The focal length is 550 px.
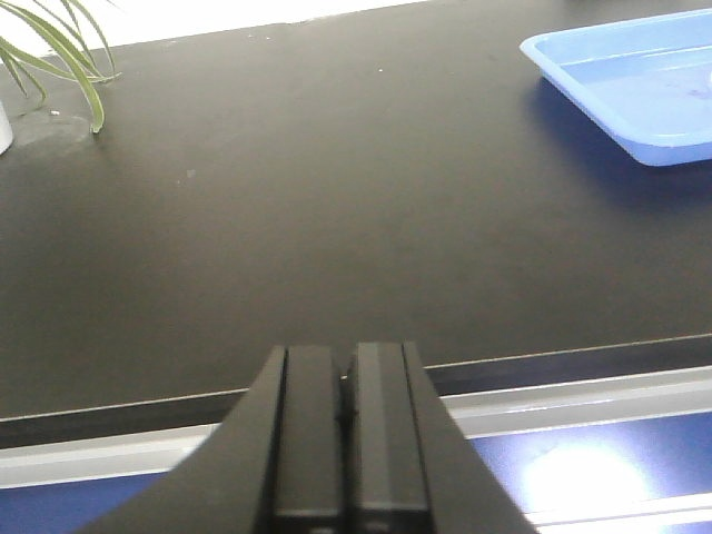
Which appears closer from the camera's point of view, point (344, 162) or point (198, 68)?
point (344, 162)

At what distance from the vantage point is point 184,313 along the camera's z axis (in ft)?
1.095

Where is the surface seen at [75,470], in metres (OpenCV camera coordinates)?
(-0.158, 0.131, 0.318)

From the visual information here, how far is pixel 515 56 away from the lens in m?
0.582

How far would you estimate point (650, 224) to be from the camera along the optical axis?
0.334m

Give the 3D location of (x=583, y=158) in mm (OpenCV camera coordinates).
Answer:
(175, -63, 404)

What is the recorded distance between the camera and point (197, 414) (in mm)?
288

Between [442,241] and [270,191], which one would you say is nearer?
[442,241]

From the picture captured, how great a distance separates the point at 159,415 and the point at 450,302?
169mm

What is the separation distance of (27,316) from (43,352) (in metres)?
0.043

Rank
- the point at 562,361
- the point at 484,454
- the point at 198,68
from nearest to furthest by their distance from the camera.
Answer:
the point at 562,361, the point at 484,454, the point at 198,68

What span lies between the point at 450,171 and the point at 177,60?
49.7 cm

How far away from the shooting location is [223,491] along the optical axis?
7.0cm

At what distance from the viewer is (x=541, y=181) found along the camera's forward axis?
388 millimetres

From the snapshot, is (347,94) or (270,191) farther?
(347,94)

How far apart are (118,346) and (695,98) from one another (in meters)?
0.478

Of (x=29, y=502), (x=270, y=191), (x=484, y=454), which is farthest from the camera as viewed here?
(x=270, y=191)

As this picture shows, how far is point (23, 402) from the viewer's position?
296mm

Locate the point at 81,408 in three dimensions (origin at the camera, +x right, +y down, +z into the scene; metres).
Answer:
(-0.139, 0.087, 0.288)

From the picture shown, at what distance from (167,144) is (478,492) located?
52.1 cm

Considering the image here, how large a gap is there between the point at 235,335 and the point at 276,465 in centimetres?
23.8

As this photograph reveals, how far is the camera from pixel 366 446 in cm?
8.1

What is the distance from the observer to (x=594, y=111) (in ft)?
1.326
